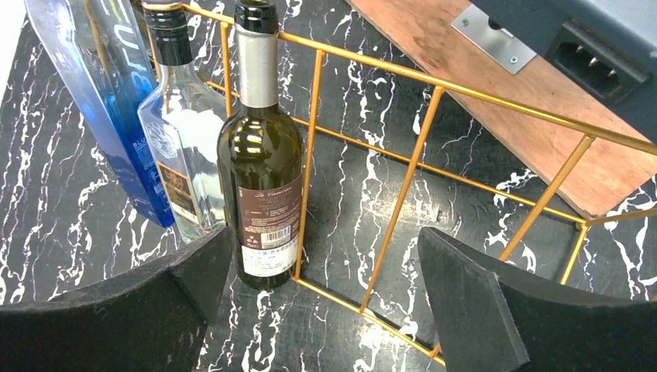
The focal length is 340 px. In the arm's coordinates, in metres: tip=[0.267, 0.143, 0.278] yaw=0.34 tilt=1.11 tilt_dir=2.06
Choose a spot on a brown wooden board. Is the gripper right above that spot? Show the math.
Brown wooden board: at (614, 168)
Spot straight below the gripper: (382, 249)
Gap right in the image ≈ 0.242 m
Gap up in the image ≈ 0.075 m
Image right, in the arm's axes = (cos(yaw), sin(yaw)) = (cos(0.34), sin(0.34)) = (0.943, 0.333)
Image up, in the arm's axes = (-sin(yaw), cos(yaw)) = (-0.333, 0.943)
Move = gap right × image right + gap up × image up = 0.242 × (0.943, 0.333) + 0.075 × (-0.333, 0.943) = (0.203, 0.151) m
Target = tip + move = (0.267, 0.143) + (0.203, 0.151) = (0.470, 0.294) m
Distance to move = √(0.203² + 0.151²) = 0.253 m
Lined up (within 0.02 m)? 0.253 ≥ 0.02, so no
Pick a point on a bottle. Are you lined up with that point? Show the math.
Bottle: at (261, 141)
Spot straight below the gripper: (382, 249)
Gap right in the image ≈ -0.068 m
Gap up in the image ≈ 0.077 m
Image right, in the arm's axes = (cos(yaw), sin(yaw)) = (cos(0.34), sin(0.34)) = (0.943, 0.333)
Image up, in the arm's axes = (-sin(yaw), cos(yaw)) = (-0.333, 0.943)
Move = gap right × image right + gap up × image up = -0.068 × (0.943, 0.333) + 0.077 × (-0.333, 0.943) = (-0.090, 0.050) m
Target = tip + move = (0.267, 0.143) + (-0.090, 0.050) = (0.177, 0.193) m
Distance to move = √((-0.090)² + 0.050²) = 0.103 m
Lined up (within 0.02 m)? 0.103 ≥ 0.02, so no
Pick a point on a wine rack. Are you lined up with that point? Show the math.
Wine rack: at (592, 132)
Spot straight below the gripper: (382, 249)
Gap right in the image ≈ 0.139 m
Gap up in the image ≈ 0.052 m
Image right, in the arm's axes = (cos(yaw), sin(yaw)) = (cos(0.34), sin(0.34)) = (0.943, 0.333)
Image up, in the arm's axes = (-sin(yaw), cos(yaw)) = (-0.333, 0.943)
Move = gap right × image right + gap up × image up = 0.139 × (0.943, 0.333) + 0.052 × (-0.333, 0.943) = (0.114, 0.095) m
Target = tip + move = (0.267, 0.143) + (0.114, 0.095) = (0.381, 0.238) m
Distance to move = √(0.114² + 0.095²) = 0.148 m
Lined up (within 0.02 m)? 0.148 ≥ 0.02, so no
